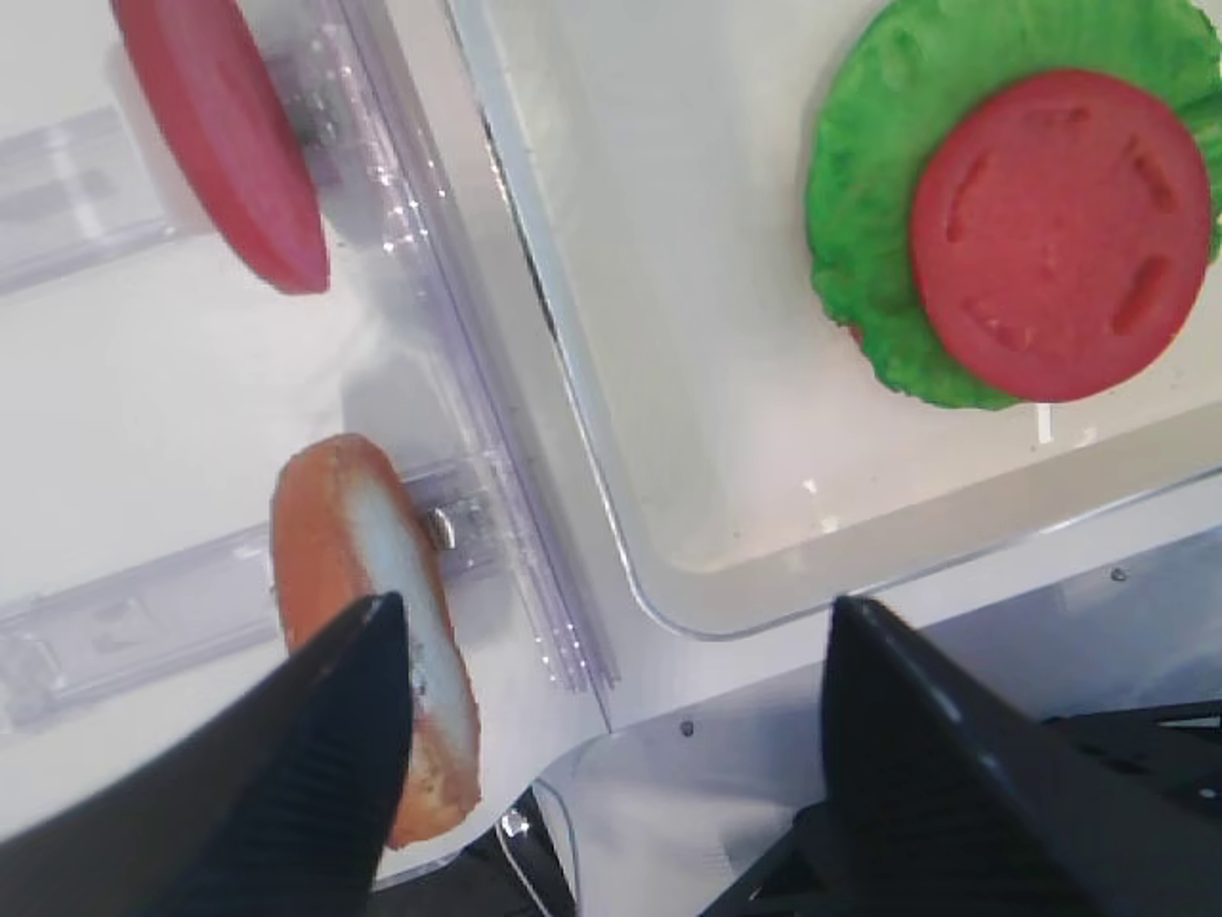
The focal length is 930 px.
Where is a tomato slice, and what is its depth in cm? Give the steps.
Pixel: (1058, 237)
Opposite edges: (994, 95), (1134, 374)
Size in the image = √((1134 - 994)² + (374 - 95)²) = 312 px
Actual size ≈ 8.1 cm
Distance = focal length × actual size / size in the image = 930 × 8.1 / 312 = 24.1 cm
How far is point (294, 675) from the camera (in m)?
0.094
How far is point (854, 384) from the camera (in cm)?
27.9
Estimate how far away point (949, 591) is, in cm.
30.2
